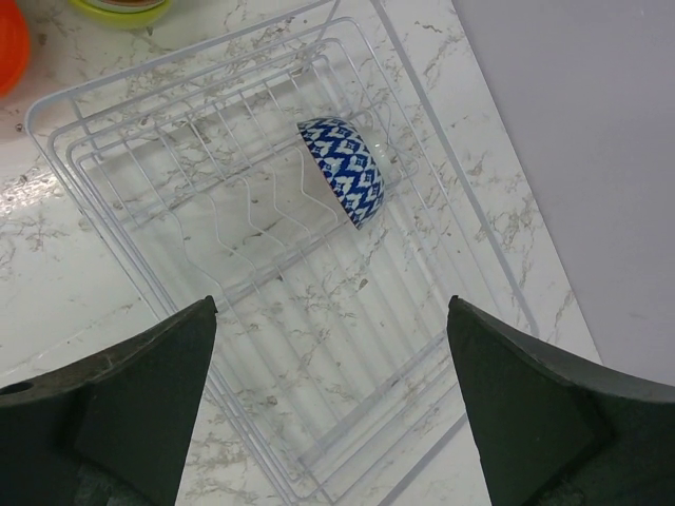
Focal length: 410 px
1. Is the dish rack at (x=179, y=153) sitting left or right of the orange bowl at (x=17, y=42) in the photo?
Right.
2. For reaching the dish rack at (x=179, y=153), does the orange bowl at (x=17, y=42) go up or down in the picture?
Down.
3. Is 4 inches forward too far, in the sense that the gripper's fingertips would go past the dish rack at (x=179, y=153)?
No.
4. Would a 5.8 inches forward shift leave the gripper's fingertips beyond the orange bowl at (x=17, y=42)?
No.
